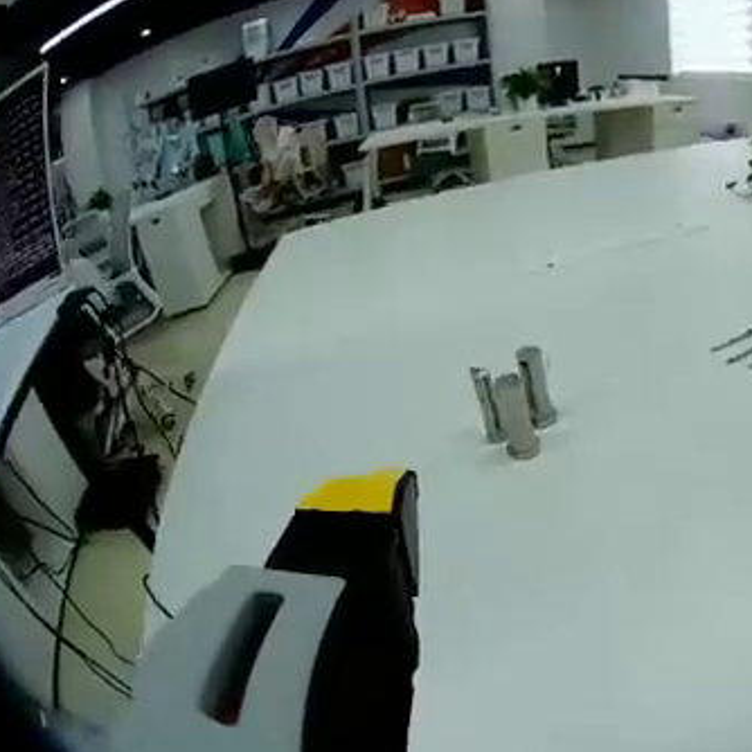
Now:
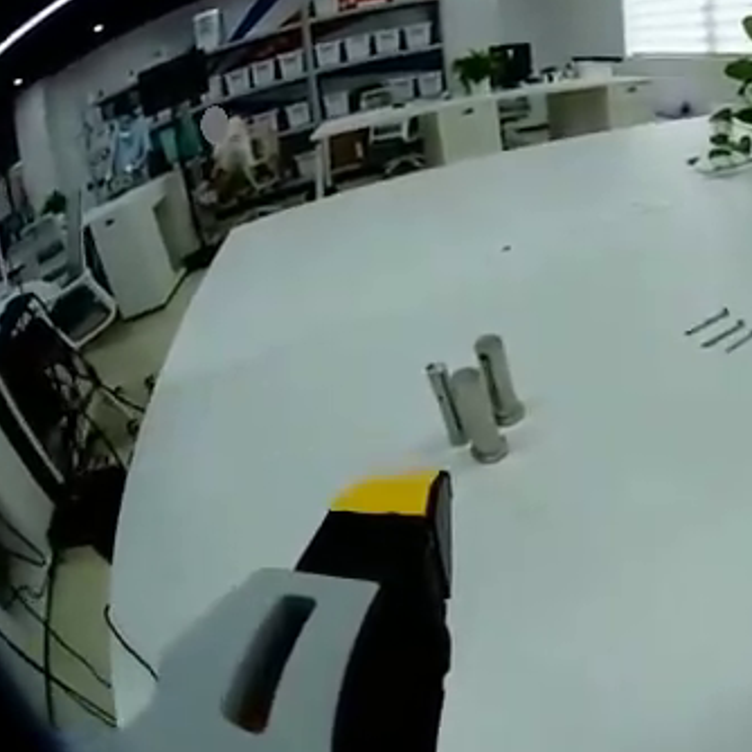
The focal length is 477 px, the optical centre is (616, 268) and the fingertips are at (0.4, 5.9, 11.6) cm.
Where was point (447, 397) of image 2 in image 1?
[489, 399]
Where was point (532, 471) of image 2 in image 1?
[566, 470]
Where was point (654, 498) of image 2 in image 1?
[674, 498]
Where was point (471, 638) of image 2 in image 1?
[499, 626]
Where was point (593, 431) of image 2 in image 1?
[621, 435]
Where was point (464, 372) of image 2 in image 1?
[507, 378]
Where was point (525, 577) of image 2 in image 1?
[550, 564]
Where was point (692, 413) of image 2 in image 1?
[714, 422]
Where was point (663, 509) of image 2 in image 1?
[682, 508]
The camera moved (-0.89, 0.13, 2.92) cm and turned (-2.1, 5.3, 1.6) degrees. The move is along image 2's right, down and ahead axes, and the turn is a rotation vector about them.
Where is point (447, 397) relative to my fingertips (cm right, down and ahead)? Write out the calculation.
Same point in image 1: (489, 399)
Lens distortion: too large to triangulate
Depth by eye ≈ 28.3 cm
Right of the camera ≈ -10.8 cm
Down from the camera ≈ 8.3 cm
Offset = (right, down, depth) − fingertips = (-10.8, 8.3, 28.3) − (0.4, 5.9, 11.6) = (-11.2, 2.4, 16.7) cm
If I closed now, would that point be between the fingertips? no
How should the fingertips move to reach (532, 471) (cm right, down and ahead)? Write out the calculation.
Same point in image 1: (566, 470)
Lens distortion: noticeable, but triangulation still works here
With the camera's turn undone = (566, 470) rotated by (2.1, -5.3, -1.6) degrees = (527, 454)
Parallax in y = 454 − 471 = -17 px
Pixels from centre = 454 − 268 = 186 px
Depth = (focal length × move down − pixels from centre × move ahead) / parallax = (477 × 0.13 − 186 × 2.92) / (-17) = (62.01 − 543.12) / (-17) = -481.11 / (-17) = 28.3 cm
Right of the camera ≈ -5.4 cm
Down from the camera ≈ 13.1 cm
Offset = (right, down, depth) − fingertips = (-5.4, 13.1, 28.3) − (0.4, 5.9, 11.6) = (-5.8, 7.2, 16.7) cm
If I closed now, would that point be between the fingertips? no
